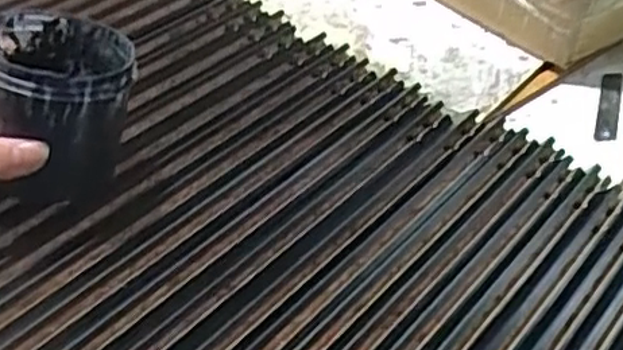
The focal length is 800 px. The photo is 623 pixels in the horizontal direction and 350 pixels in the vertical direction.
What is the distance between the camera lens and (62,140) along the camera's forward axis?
41.9cm

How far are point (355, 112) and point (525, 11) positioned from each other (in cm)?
21.0

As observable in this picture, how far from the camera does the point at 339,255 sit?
443 mm

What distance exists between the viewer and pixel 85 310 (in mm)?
405

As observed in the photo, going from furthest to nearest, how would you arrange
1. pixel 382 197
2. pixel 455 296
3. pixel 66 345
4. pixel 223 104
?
pixel 223 104 > pixel 382 197 > pixel 455 296 > pixel 66 345

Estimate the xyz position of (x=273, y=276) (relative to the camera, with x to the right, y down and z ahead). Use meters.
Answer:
(-0.021, 0.055, 0.432)

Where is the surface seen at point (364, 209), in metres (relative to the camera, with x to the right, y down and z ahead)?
(0.031, 0.020, 0.466)

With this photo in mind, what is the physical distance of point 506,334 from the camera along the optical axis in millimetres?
417

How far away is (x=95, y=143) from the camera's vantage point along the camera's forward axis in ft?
1.421

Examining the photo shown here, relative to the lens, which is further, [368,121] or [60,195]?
[368,121]

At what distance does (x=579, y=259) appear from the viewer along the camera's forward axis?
17.91 inches

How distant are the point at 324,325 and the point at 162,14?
31.4cm

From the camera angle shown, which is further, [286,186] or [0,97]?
[286,186]

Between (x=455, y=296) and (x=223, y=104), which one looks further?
(x=223, y=104)

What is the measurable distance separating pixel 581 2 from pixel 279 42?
0.235 metres

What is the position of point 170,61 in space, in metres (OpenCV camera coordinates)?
(-0.102, -0.082, 0.580)

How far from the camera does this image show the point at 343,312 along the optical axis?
41.7 centimetres

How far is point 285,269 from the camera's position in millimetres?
437

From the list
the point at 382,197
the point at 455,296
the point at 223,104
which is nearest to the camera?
the point at 455,296

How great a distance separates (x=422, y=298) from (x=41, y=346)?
0.636 feet

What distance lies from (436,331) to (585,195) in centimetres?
15.4

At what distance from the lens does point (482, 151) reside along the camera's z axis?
0.523m

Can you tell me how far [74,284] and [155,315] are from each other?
48mm
